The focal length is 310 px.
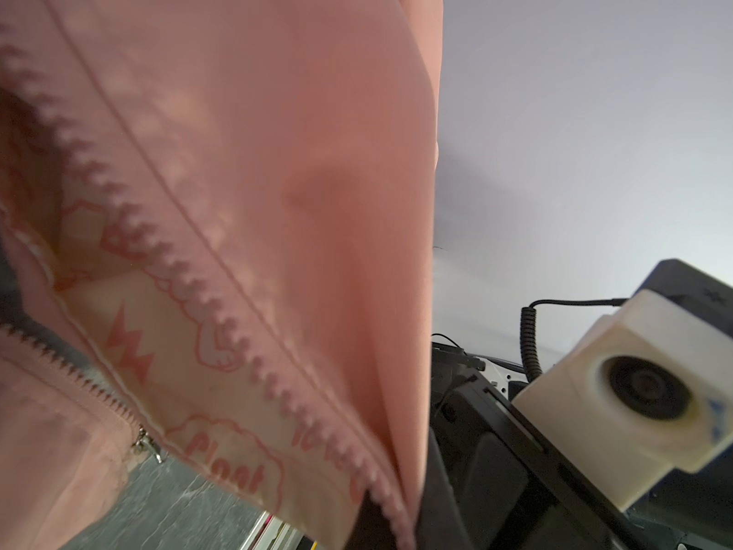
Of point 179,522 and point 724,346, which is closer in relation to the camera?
point 724,346

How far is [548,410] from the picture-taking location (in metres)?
0.122

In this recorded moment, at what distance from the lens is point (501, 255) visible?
2.152ft

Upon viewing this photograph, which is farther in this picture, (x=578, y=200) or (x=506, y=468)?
(x=578, y=200)

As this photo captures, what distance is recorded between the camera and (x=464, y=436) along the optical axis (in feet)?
0.428

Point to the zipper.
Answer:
[183, 266]

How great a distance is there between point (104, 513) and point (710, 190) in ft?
2.636

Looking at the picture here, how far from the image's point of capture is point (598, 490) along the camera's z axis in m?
0.111

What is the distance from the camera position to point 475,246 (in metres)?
0.668

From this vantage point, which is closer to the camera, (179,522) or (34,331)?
(34,331)

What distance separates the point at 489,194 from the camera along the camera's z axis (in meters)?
0.607

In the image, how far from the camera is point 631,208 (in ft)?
1.715

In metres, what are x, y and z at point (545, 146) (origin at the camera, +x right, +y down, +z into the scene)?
(0.331, -0.221, 0.533)

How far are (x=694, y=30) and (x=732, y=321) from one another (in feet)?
2.015

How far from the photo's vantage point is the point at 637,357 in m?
0.081

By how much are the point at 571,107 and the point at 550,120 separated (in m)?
0.035

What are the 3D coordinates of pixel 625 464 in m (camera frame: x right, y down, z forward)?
(0.093, 0.064, 0.102)

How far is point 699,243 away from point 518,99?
41.6 centimetres
